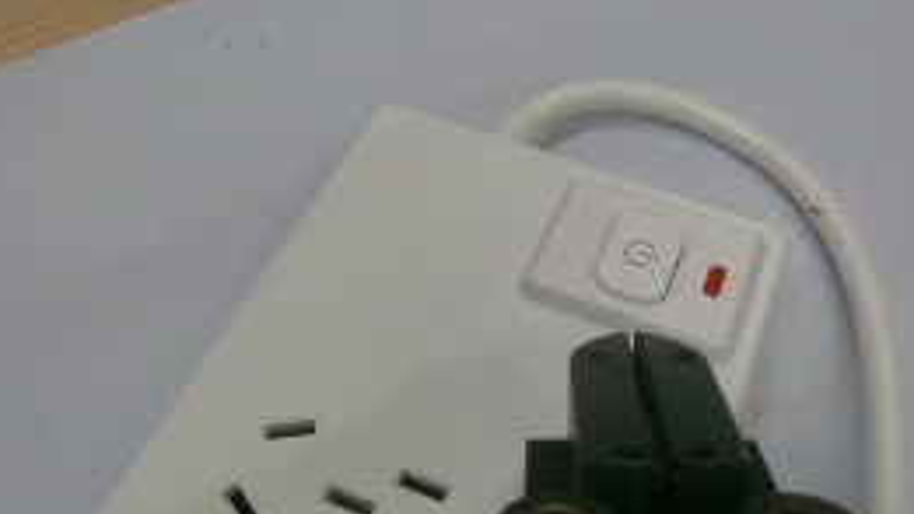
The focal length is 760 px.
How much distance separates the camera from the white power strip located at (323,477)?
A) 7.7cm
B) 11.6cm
B
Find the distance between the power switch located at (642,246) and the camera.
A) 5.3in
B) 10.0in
A
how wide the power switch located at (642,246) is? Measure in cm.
1.3cm
